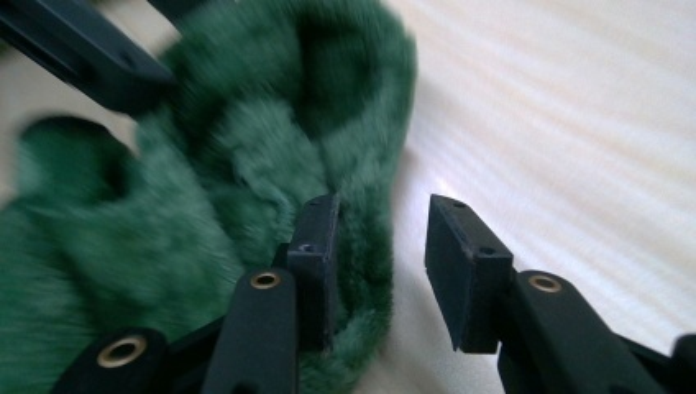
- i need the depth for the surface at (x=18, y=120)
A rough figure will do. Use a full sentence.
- The surface at (x=18, y=120) is at a depth of 8 inches.
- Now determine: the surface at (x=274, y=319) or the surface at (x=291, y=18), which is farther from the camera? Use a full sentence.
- Between the surface at (x=274, y=319) and the surface at (x=291, y=18), the one lying at greater depth is the surface at (x=291, y=18).
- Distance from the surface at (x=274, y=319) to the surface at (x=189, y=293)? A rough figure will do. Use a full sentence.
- The distance separating the surface at (x=189, y=293) and the surface at (x=274, y=319) is roughly 2 inches.
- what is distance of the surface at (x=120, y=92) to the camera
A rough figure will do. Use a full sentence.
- The depth at the surface at (x=120, y=92) is 3 inches.
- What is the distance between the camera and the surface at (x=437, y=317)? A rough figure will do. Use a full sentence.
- Seen from the camera, the surface at (x=437, y=317) lies at a depth of 5 inches.
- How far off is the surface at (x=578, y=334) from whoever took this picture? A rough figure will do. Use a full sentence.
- The range from the camera to the surface at (x=578, y=334) is 2 inches.
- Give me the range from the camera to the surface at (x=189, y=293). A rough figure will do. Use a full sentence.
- The distance from the camera to the surface at (x=189, y=293) is 4 inches.
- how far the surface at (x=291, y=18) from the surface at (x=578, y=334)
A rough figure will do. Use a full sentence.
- distance from the surface at (x=291, y=18) to the surface at (x=578, y=334) is roughly 4 inches
